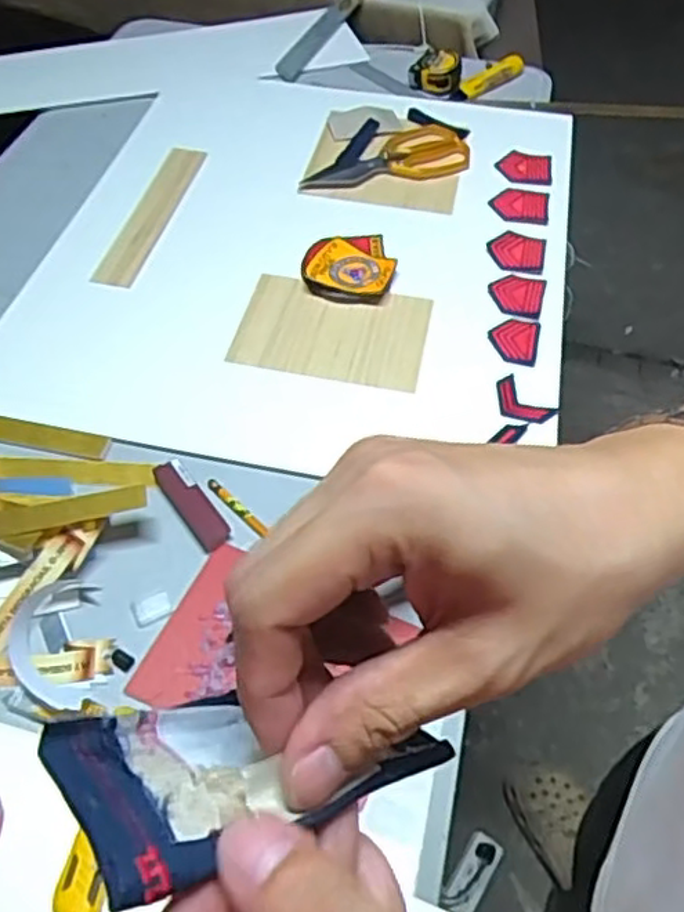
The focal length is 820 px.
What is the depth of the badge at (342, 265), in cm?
91.6
